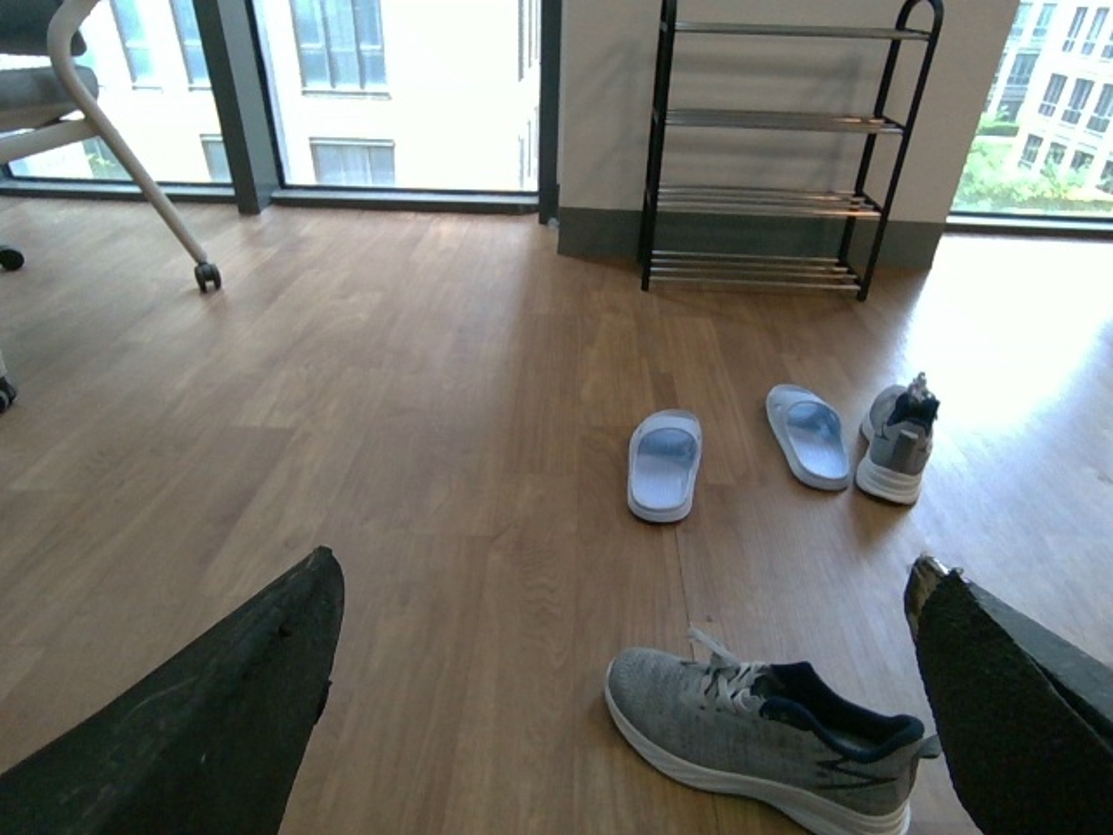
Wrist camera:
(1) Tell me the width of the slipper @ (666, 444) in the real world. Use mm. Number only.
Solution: 91
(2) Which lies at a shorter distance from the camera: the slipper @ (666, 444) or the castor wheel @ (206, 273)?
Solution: slipper
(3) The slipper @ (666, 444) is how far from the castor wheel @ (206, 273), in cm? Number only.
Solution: 115.4
